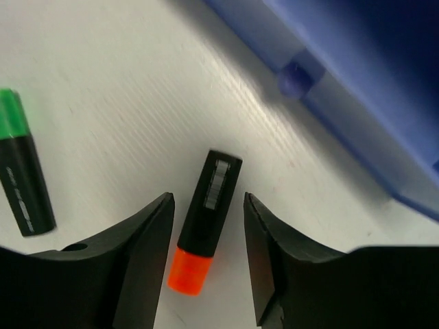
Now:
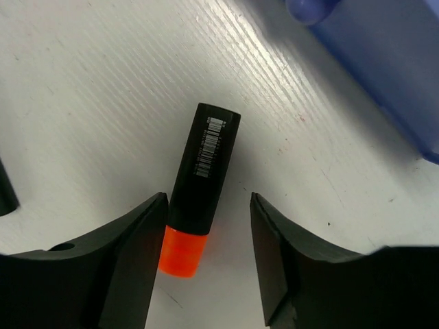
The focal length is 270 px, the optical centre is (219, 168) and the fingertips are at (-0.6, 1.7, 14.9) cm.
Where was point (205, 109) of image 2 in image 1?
[214, 155]
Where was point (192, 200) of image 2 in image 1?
[201, 227]
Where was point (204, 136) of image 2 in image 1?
[213, 176]
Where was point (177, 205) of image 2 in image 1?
[187, 231]
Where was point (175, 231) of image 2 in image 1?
[184, 252]
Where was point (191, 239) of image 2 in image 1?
[198, 260]
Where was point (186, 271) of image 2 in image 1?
[192, 289]
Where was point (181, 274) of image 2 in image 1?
[187, 291]
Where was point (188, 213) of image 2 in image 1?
[197, 238]
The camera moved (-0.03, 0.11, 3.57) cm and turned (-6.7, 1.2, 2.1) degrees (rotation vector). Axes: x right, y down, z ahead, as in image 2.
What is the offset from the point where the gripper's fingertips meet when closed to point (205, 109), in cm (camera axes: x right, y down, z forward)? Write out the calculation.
Match in image 1: (214, 155)
Lens distortion: small
Corrected for the turn = (214, 155) rotated by (6.7, -1.2, -2.1) degrees = (207, 123)
Disparity in y = 123 − 109 = 14 px
Pixels from centre = 123 − 168 = -45 px
Depth = (focal length × move down − pixels from centre × move ahead) ÷ disparity = (270 × 0.11 − (-45) × 3.57) ÷ 14 = (29.7 − (-160.65)) ÷ 14 = 190.35 ÷ 14 = 13.6 cm
Right of the camera = (x − centre x) × depth ÷ focal length = (205 − 219) × 13.6 ÷ 270 = -0.7 cm
Down from the camera = (y − centre y) × depth ÷ focal length = (109 − 168) × 13.6 ÷ 270 = -3.0 cm
Offset = (right, down, depth) − fingertips = (-0.7, -3.0, 13.6) − (-0.6, 1.7, 14.9) = (-0.1, -4.7, -1.3) cm
Would closing now pinch that exact spot? no
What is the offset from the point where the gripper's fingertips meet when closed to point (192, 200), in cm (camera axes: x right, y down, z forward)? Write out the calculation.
Match in image 1: (201, 227)
Lens distortion: small
Corrected for the turn = (201, 227) rotated by (6.7, -1.2, -2.1) degrees = (197, 195)
Disparity in x = 197 − 192 = 5 px, too small to triangulate
Depth ≈ 15.0 cm
Right of the camera = (x − centre x) × depth ÷ focal length = (192 − 219) × 15.0 ÷ 270 = -1.5 cm
Down from the camera = (y − centre y) × depth ÷ focal length = (200 − 168) × 15.0 ÷ 270 = 1.8 cm
Offset = (right, down, depth) − fingertips = (-1.5, 1.8, 15.0) − (-0.6, 1.7, 14.9) = (-0.9, 0.1, 0.1) cm
Would closing now pinch that exact spot? yes
